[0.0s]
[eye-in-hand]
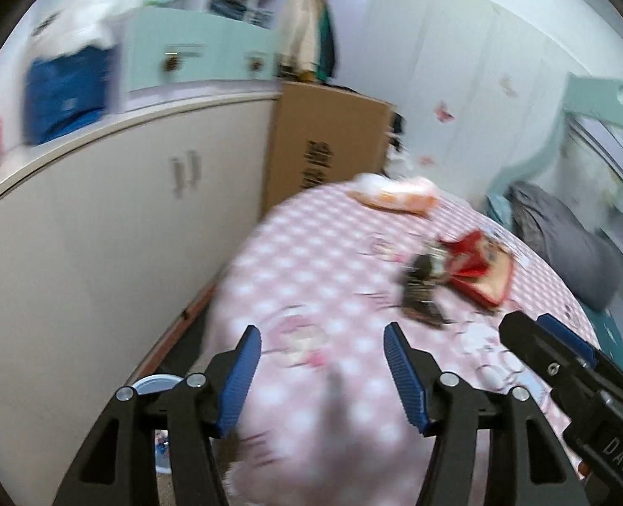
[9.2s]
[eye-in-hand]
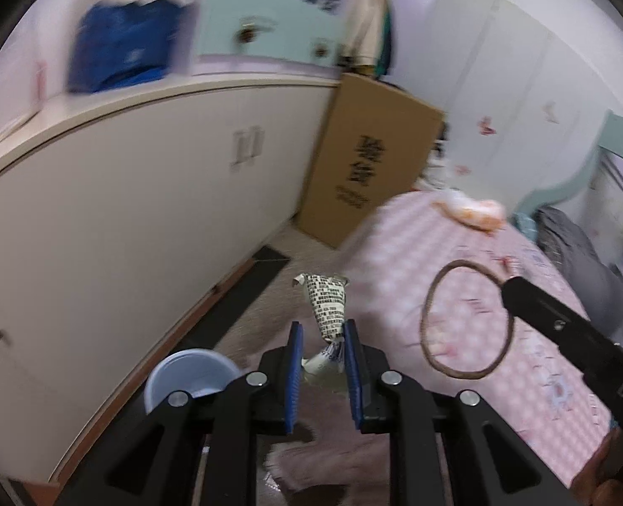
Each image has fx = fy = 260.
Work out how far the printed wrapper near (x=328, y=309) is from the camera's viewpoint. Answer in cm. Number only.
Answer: 12.9
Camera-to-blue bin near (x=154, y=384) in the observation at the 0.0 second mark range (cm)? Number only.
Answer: 48.6
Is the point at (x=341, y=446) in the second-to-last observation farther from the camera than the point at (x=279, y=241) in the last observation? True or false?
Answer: false
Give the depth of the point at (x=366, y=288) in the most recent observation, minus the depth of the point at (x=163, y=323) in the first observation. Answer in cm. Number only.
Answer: -54.2
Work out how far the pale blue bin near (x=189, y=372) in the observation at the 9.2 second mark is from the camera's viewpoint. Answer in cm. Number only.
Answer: 58.3
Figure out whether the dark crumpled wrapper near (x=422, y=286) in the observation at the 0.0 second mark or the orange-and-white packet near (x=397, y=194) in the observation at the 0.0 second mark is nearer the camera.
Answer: dark crumpled wrapper
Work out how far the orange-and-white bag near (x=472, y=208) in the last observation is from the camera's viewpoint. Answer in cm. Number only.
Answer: 33.3
